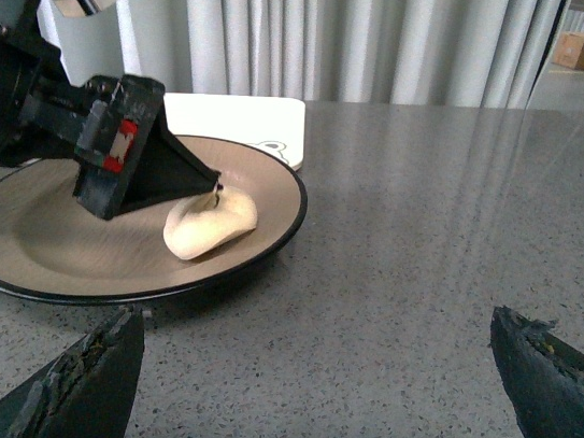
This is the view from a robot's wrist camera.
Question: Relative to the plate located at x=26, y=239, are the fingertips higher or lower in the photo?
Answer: lower

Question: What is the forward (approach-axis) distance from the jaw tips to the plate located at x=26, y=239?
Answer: 152 millimeters

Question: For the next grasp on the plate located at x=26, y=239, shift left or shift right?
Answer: left

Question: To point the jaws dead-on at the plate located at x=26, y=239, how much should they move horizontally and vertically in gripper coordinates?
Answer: 165 millimeters to the left / 74 millimeters down

